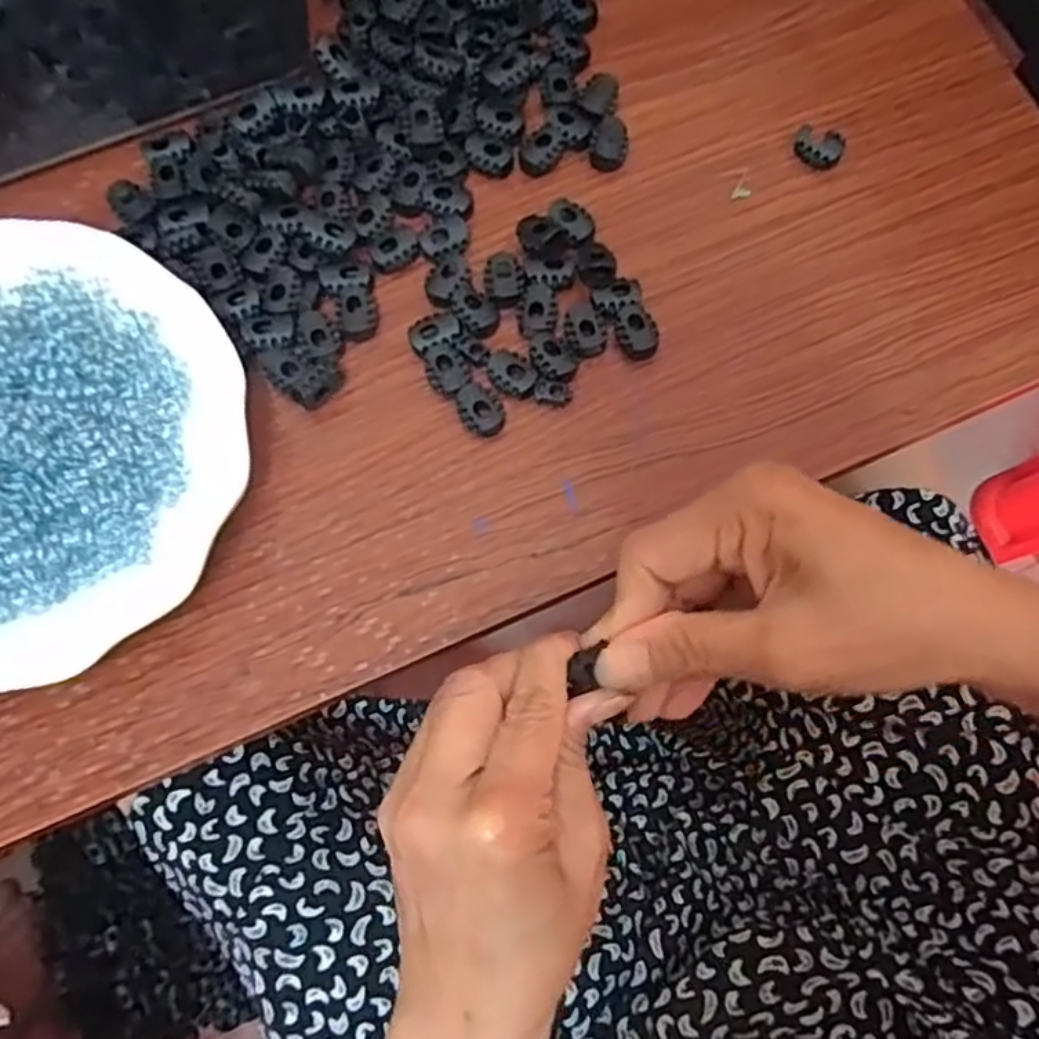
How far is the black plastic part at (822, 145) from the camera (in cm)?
37.7
